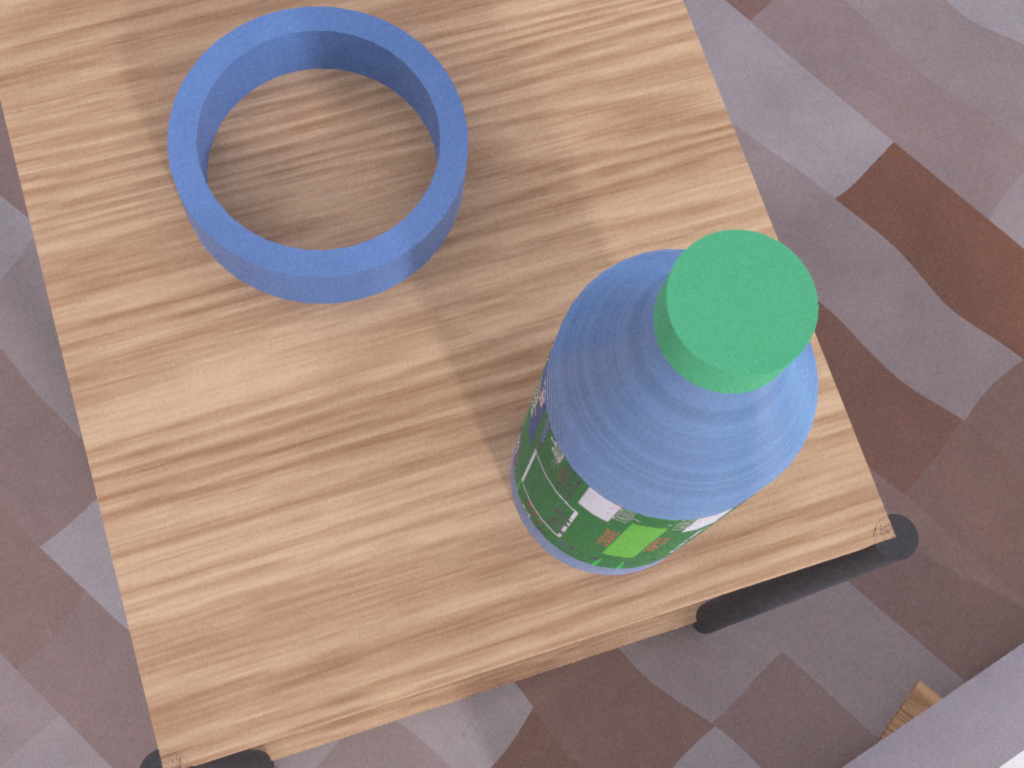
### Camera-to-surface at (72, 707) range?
62.3 cm

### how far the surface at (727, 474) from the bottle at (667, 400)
2.6 cm

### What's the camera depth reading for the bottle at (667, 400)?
26.7 cm

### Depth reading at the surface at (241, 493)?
39.5 cm

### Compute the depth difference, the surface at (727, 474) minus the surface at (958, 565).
-40.0 cm

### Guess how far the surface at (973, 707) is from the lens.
59.9 cm

